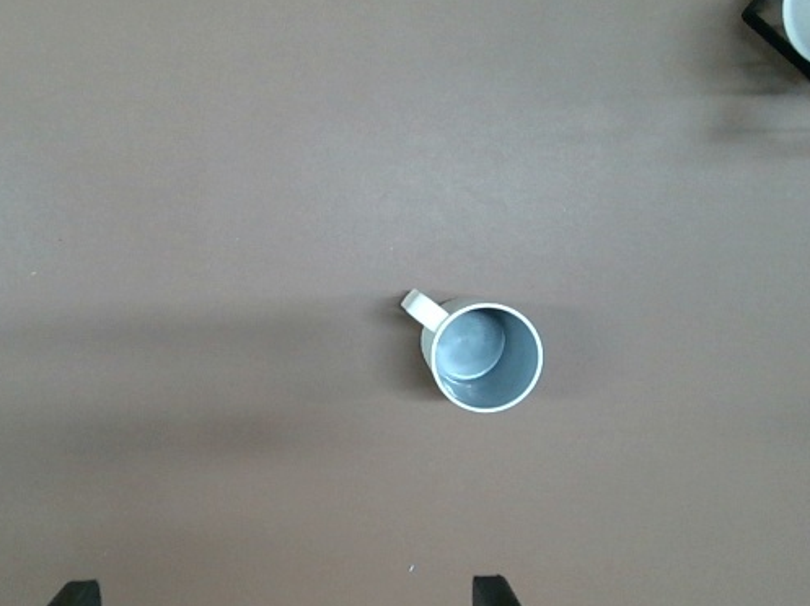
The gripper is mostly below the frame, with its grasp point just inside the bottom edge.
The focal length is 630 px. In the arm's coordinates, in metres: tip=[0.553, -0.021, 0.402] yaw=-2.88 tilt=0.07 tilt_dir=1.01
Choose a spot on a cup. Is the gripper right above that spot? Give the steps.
Cup: at (481, 347)
Where the gripper would land: (337, 351)
Error right in the image ≈ 0.125 m
Error up in the image ≈ 0.004 m
Image right, in the arm's axes = (cos(yaw), sin(yaw)) = (cos(-2.88), sin(-2.88)) = (-0.966, -0.259)
Image up, in the arm's axes = (-sin(yaw), cos(yaw)) = (0.259, -0.966)
Move = error right × image right + error up × image up = 0.125 × (-0.966, -0.259) + 0.004 × (0.259, -0.966) = (-0.120, -0.036) m
Target = tip + move = (0.553, -0.021) + (-0.120, -0.036) = (0.433, -0.057) m
Distance to move = √((-0.120)² + (-0.036)²) = 0.125 m
Lined up (within 0.02 m)? 0.125 ≥ 0.02, so no
